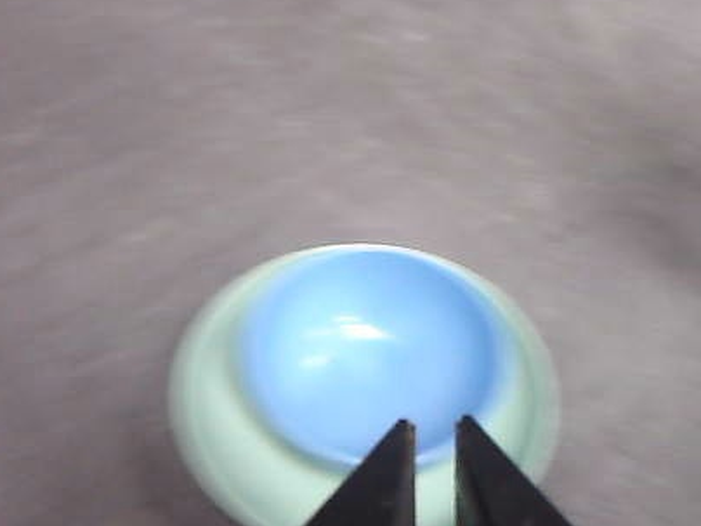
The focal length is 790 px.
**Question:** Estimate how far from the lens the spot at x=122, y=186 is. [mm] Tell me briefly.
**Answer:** The spot at x=122, y=186 is at a depth of 564mm.

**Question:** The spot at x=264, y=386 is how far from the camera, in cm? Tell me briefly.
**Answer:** Looking through the camera, the spot at x=264, y=386 is about 42.1cm away.

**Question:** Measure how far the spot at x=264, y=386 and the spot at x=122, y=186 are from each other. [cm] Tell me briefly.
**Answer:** A straight line from the spot at x=264, y=386 to the spot at x=122, y=186 would be 21.6cm long.

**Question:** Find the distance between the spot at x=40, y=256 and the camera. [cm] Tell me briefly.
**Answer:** Looking through the camera, the spot at x=40, y=256 is about 52.1cm away.

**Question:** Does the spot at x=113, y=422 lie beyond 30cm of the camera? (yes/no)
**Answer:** yes

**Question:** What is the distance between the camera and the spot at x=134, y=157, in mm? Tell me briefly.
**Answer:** Looking through the camera, the spot at x=134, y=157 is about 586mm away.

